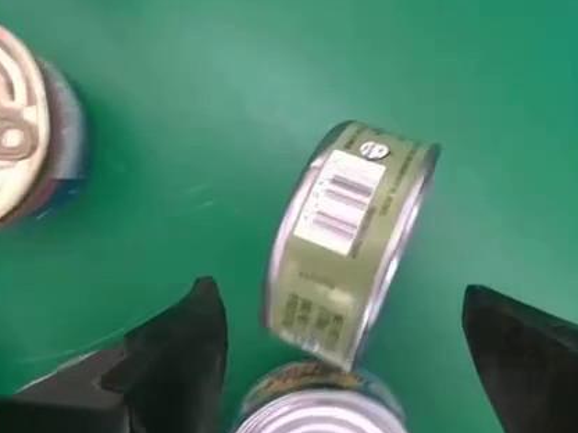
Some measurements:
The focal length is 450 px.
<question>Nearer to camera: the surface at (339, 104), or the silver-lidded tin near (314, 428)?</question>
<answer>the silver-lidded tin near (314, 428)</answer>
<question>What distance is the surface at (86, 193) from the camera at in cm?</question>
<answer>about 20.4 centimetres</answer>
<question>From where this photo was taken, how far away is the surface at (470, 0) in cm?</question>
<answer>about 20.2 centimetres</answer>
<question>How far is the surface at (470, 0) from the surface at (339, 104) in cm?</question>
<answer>about 7.7 centimetres</answer>
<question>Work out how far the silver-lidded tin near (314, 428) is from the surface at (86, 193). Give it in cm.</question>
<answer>about 13.9 centimetres</answer>
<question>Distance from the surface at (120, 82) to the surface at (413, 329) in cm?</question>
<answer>about 17.2 centimetres</answer>
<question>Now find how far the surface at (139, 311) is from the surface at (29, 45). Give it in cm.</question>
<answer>about 12.8 centimetres</answer>
